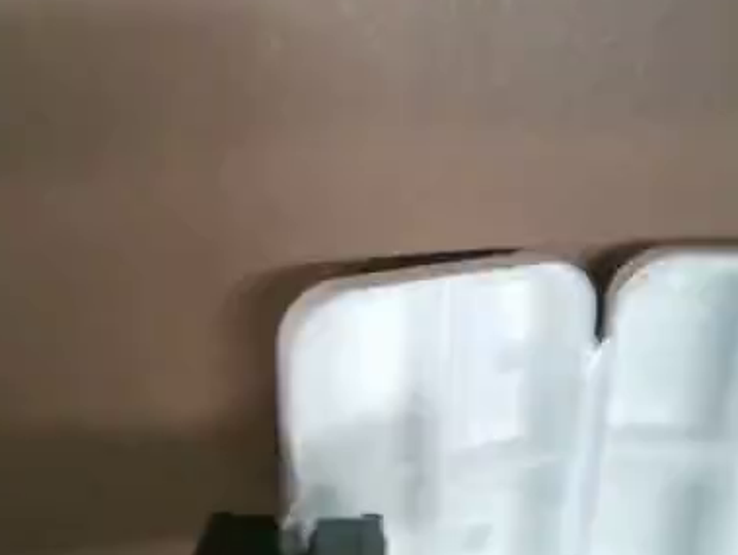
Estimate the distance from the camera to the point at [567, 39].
Approximately 16.8 cm.
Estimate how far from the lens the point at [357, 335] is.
Approximately 16.5 cm.
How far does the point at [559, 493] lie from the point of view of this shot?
Approximately 18.9 cm.
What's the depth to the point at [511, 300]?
Approximately 16.8 cm.
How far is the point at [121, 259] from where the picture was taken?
Approximately 16.3 cm.
